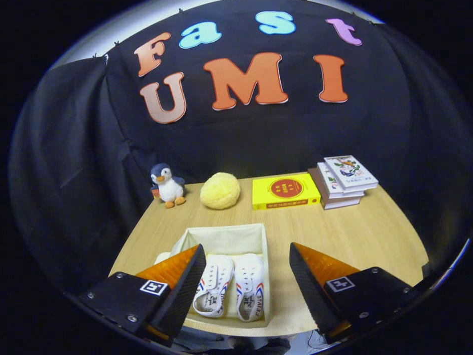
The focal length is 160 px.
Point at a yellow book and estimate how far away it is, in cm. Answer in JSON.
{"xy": [286, 191], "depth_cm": 65.9}
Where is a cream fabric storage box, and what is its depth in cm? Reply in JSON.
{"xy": [224, 233], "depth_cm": 37.5}
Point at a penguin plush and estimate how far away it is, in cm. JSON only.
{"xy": [166, 186], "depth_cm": 71.3}
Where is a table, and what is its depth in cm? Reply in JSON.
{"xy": [360, 235], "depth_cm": 42.3}
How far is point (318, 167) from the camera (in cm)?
76.5
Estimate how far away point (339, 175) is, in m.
0.59
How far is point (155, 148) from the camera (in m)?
0.96
